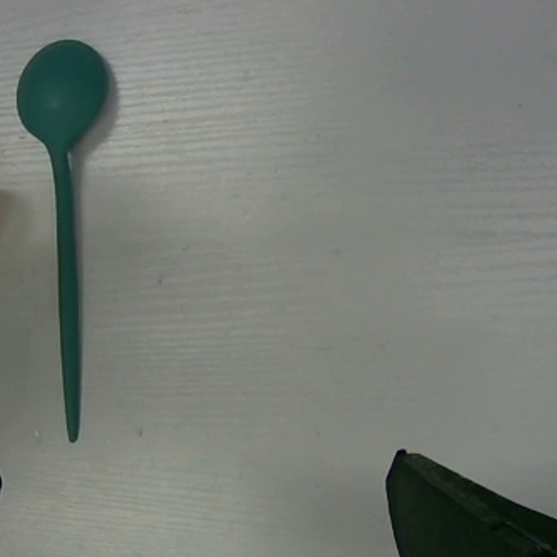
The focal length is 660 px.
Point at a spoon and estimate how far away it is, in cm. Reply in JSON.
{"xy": [62, 94], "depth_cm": 27.2}
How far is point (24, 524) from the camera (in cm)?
32.5
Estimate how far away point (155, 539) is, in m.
0.305
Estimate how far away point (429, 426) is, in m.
0.261
